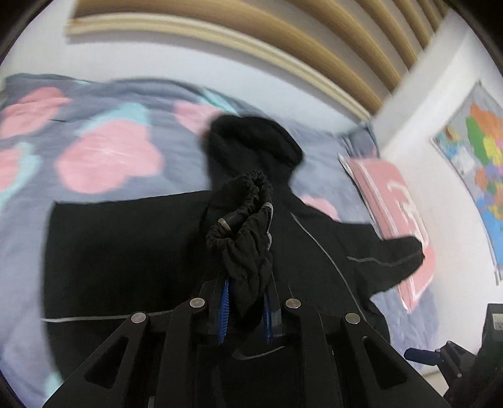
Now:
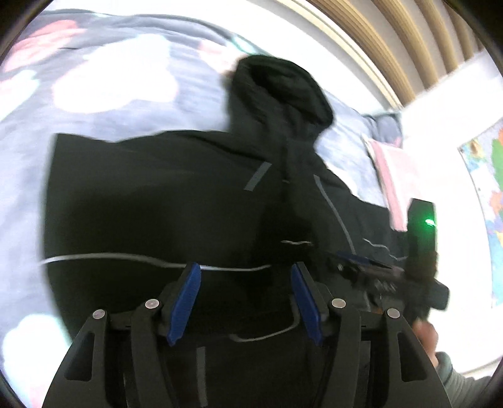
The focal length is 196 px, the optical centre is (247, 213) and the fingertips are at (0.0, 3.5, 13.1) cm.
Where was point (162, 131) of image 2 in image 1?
[152, 197]
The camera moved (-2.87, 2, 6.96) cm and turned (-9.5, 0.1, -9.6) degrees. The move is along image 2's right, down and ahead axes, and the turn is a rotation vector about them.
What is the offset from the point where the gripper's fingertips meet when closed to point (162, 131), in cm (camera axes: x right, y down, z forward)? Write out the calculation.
Same point in image 1: (152, 197)
Lens distortion: too large to triangulate
Estimated depth ~ 23.9 cm
Right of the camera ~ -12.0 cm
Down from the camera ~ -11.6 cm
Offset = (right, down, depth) - fingertips = (-12.0, -11.6, 23.9) - (0.0, 3.5, 13.1) = (-12.0, -15.1, 10.8) cm
Is that point where the fingertips would close? no
